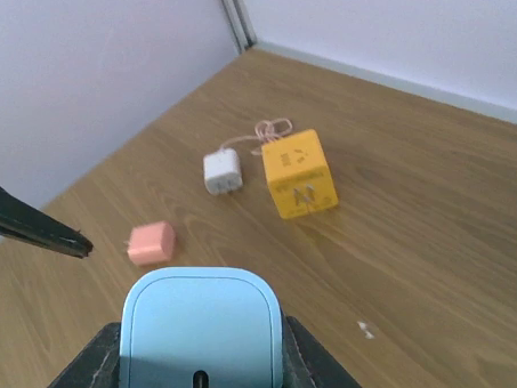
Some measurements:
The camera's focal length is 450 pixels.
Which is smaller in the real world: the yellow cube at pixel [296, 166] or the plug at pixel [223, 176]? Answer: The plug
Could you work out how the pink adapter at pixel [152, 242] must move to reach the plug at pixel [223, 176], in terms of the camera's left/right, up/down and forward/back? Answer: 3.1 inches right; 2.9 inches up; 1.3 inches forward
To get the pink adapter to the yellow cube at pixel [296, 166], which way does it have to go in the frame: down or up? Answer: Up
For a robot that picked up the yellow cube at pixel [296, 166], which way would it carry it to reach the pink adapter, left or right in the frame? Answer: Left
